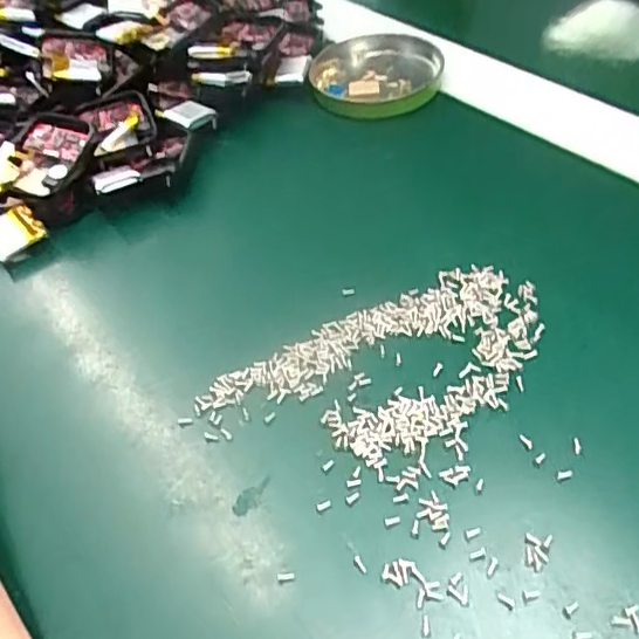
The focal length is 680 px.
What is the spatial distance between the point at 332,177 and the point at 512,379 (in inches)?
5.56

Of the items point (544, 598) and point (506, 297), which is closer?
point (544, 598)

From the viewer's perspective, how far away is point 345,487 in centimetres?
19.6

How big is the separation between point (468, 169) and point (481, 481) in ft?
0.54

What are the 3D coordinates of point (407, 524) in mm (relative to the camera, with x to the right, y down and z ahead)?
(24, 57, 188)

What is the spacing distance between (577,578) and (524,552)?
0.045ft

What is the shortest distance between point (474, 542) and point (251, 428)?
76 millimetres

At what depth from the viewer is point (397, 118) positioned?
12.58 inches

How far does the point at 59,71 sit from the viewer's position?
30.3cm

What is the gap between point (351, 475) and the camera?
0.20 metres

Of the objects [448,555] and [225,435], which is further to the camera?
[225,435]

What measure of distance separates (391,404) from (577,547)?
0.215 ft

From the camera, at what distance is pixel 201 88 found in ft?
1.01

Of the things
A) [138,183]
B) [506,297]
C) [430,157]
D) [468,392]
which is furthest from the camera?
[430,157]

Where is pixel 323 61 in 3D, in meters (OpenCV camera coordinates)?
(0.002, -0.131, 0.345)

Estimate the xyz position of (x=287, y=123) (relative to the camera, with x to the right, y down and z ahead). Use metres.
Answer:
(-0.015, -0.093, 0.321)

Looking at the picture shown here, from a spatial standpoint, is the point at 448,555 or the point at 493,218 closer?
the point at 448,555

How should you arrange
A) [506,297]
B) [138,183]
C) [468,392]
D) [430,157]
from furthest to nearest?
[430,157]
[138,183]
[506,297]
[468,392]

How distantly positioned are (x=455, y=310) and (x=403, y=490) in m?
0.07

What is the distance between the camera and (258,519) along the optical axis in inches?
7.61

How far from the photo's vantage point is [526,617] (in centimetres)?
16.8

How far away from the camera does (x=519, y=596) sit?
171mm

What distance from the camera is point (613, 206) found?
27.9 cm
